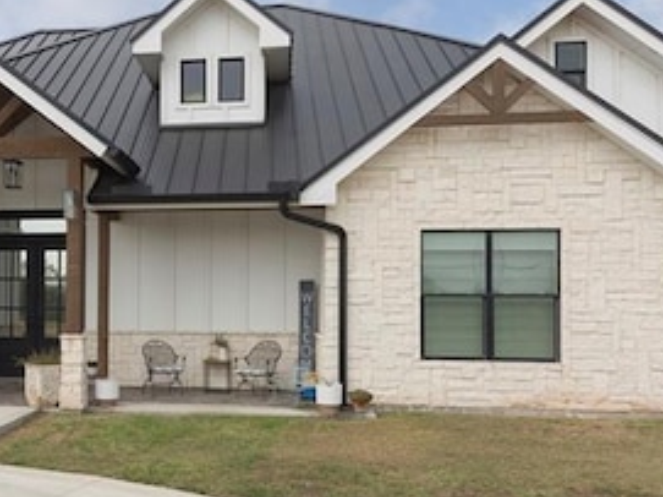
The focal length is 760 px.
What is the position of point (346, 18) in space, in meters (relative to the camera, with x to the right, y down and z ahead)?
(0.21, -5.41, 18.92)

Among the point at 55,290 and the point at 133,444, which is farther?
the point at 55,290

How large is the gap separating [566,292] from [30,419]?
7.93 meters

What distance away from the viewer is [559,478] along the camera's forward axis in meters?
7.85

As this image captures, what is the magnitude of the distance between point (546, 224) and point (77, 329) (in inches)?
278

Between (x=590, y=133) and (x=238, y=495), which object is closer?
(x=238, y=495)

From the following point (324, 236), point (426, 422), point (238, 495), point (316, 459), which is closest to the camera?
point (238, 495)

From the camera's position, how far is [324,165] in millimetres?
12646

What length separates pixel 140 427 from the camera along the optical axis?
31.6ft

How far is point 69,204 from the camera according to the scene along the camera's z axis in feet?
35.3

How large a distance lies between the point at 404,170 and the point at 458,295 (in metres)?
2.04

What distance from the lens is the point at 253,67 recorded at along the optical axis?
1442 centimetres

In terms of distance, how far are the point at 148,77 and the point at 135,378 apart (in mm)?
6145

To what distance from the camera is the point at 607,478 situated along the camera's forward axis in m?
7.97

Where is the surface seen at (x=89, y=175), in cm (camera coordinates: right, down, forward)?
(-425, -130, 1296)

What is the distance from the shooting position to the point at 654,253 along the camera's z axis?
1210 cm

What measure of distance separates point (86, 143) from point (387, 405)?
19.4 feet

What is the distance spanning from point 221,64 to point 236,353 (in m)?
5.43

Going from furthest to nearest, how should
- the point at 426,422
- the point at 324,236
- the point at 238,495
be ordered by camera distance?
the point at 324,236, the point at 426,422, the point at 238,495

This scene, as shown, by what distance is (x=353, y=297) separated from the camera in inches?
470

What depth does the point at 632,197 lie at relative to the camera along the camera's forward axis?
1218 centimetres

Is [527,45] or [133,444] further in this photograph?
[527,45]

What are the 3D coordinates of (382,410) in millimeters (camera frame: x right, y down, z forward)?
(709, 2426, 11674)
